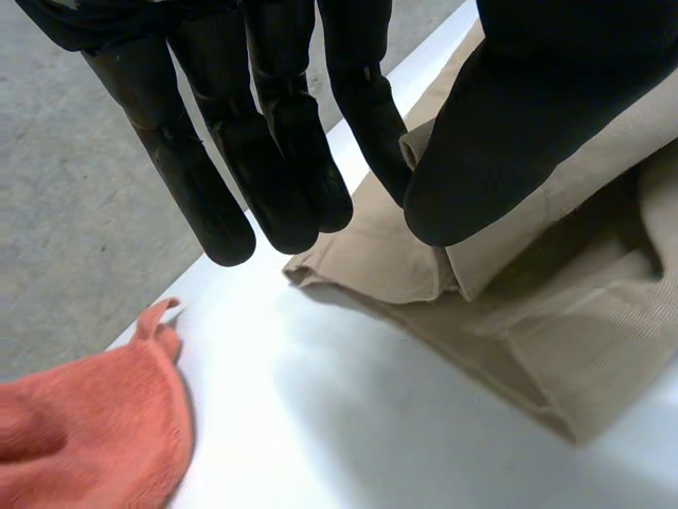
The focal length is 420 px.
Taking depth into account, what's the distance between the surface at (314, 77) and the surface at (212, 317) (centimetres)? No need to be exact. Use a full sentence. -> The Euclidean distance from the surface at (314, 77) to the surface at (212, 317) measures 48 centimeters.
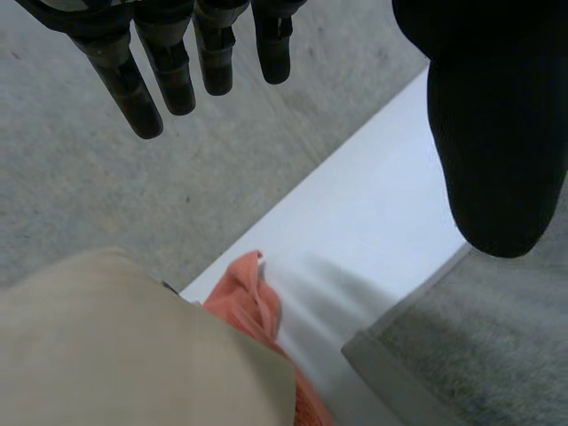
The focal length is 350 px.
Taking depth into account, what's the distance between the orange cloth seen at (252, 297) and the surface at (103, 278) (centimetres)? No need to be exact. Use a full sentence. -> The Euclidean distance from the orange cloth seen at (252, 297) to the surface at (103, 278) measures 14 centimeters.
